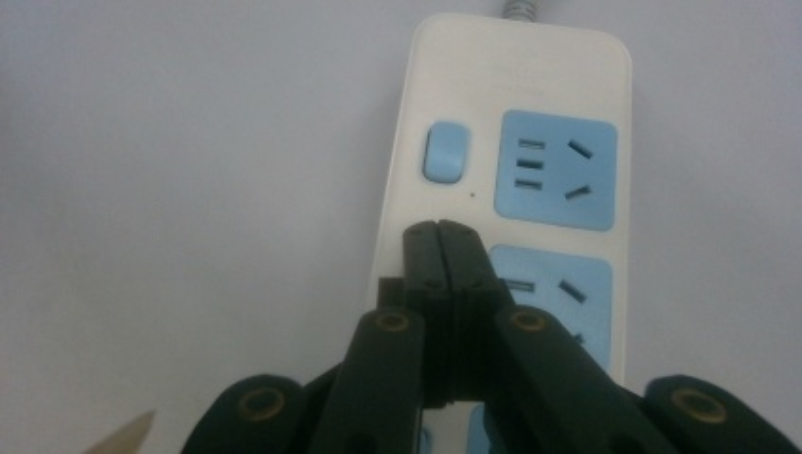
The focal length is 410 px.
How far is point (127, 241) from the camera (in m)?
0.148
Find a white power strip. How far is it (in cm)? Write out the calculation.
Pixel: (511, 165)
Opposite edges: (391, 175), (627, 209)
Apparent size = sqrt((627 - 391)^2 + (209 - 175)^2) = 238 px
True size ≈ 6.9 cm
Distance = focal length * true size / apparent size = 410 * 6.9 / 238 = 11.9 cm
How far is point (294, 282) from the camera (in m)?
0.144
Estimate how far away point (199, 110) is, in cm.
16.0
